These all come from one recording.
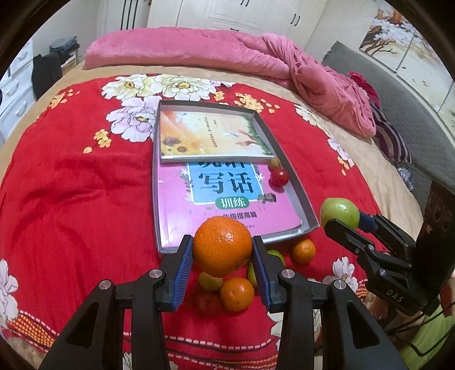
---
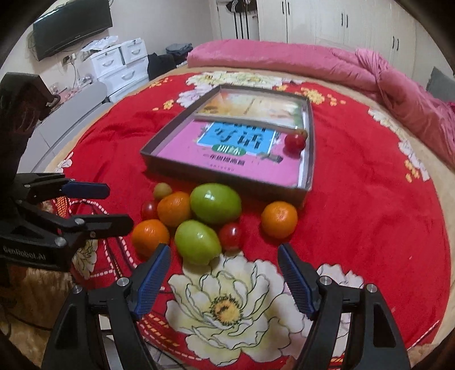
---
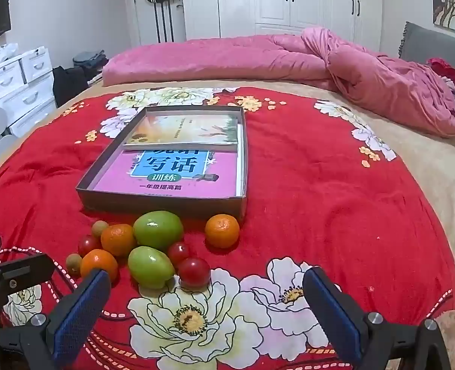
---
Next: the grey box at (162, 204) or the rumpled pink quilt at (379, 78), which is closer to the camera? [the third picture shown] grey box
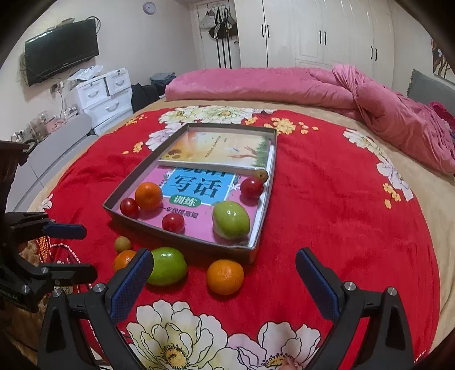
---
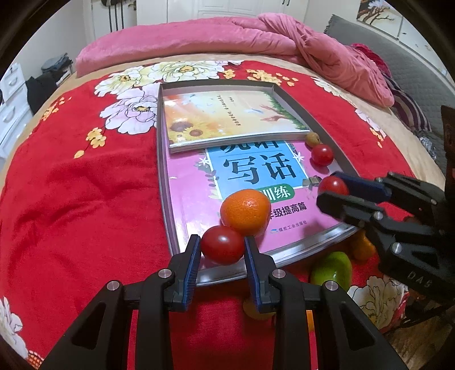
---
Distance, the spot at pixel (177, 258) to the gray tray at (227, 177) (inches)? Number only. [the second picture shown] 4.0
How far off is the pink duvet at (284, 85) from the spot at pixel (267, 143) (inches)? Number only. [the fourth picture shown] 18.1
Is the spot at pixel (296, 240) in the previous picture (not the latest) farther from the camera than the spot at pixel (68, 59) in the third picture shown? no
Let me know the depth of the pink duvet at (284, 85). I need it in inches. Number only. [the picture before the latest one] 23.1
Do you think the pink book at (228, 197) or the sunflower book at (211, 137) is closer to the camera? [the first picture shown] pink book
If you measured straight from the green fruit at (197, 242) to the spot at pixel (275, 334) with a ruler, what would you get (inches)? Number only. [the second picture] 4.4
